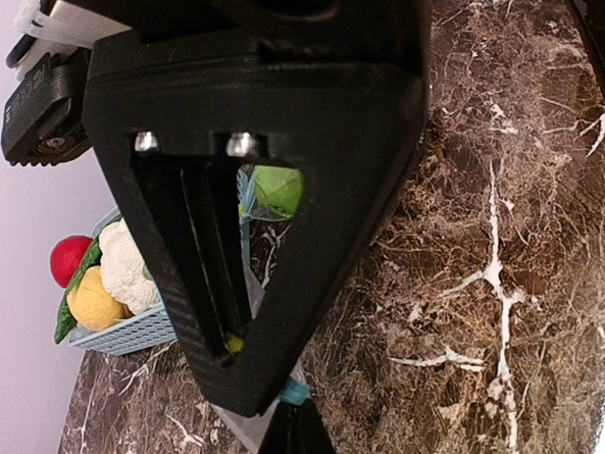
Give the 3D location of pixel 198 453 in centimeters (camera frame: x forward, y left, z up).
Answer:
(29.4, 10.4, -23.1)

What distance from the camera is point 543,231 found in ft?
0.72

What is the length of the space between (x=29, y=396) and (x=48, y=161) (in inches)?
24.29

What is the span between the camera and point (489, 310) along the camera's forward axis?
0.724ft

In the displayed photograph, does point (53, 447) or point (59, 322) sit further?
point (53, 447)

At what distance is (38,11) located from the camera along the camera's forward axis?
6.5cm

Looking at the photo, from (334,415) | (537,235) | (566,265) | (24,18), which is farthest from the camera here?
(334,415)

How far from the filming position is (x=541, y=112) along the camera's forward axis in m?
0.26

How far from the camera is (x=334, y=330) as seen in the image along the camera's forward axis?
0.28 metres

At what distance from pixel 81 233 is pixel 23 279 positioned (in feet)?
0.46

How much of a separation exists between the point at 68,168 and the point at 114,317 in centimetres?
35.7

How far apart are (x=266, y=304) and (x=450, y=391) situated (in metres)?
0.21

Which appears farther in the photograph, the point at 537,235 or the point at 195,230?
the point at 537,235

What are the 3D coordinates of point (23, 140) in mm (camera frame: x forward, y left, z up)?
(88, 92, 29)

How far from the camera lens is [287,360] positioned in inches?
2.63

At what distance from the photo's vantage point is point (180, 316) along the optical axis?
0.239ft

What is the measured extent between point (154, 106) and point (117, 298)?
0.997 feet

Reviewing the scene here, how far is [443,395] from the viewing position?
0.21 metres

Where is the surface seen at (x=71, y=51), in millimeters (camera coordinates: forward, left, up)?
(84, 72, 56)

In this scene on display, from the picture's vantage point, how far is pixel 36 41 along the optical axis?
0.243ft

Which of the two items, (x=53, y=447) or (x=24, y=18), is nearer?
(x=24, y=18)

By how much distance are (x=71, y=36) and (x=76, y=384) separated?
631mm

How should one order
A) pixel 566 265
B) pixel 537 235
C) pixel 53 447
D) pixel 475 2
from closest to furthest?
1. pixel 566 265
2. pixel 537 235
3. pixel 475 2
4. pixel 53 447
